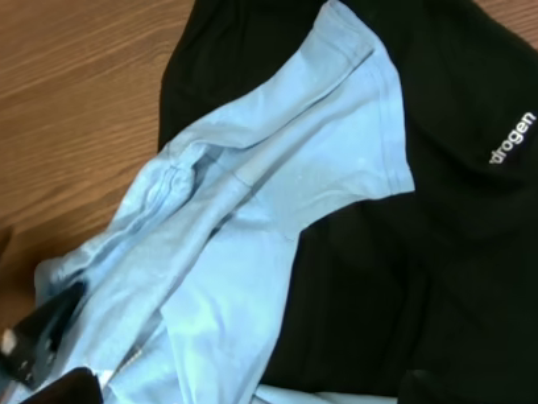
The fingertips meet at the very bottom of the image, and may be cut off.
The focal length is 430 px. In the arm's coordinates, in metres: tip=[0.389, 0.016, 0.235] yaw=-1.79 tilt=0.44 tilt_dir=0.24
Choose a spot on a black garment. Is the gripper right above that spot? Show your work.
Black garment: at (481, 279)
Where the gripper would land: (313, 271)
Error right in the picture ≈ 0.118 m
Error up in the picture ≈ -0.001 m
Picture right, in the arm's axes = (cos(yaw), sin(yaw)) = (cos(-1.79), sin(-1.79)) = (-0.217, -0.976)
Picture up, in the arm's axes = (-sin(yaw), cos(yaw)) = (0.976, -0.217)
Move = error right × picture right + error up × picture up = 0.118 × (-0.217, -0.976) + (-0.001) × (0.976, -0.217) = (-0.027, -0.115) m
New position = tip + move = (0.389, 0.016) + (-0.027, -0.115) = (0.362, -0.099) m
Distance to move = √((-0.027)² + (-0.115)²) = 0.118 m
Lined up (within 0.02 m)? 0.118 ≥ 0.02, so no
